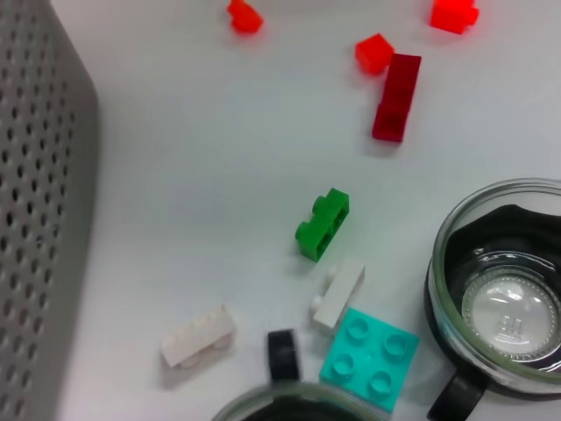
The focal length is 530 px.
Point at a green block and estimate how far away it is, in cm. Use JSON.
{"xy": [314, 234], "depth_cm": 24.0}
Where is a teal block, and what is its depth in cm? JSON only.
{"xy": [366, 363], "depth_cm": 21.6}
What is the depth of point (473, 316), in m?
0.227
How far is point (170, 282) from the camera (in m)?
0.252
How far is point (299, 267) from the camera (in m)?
0.247
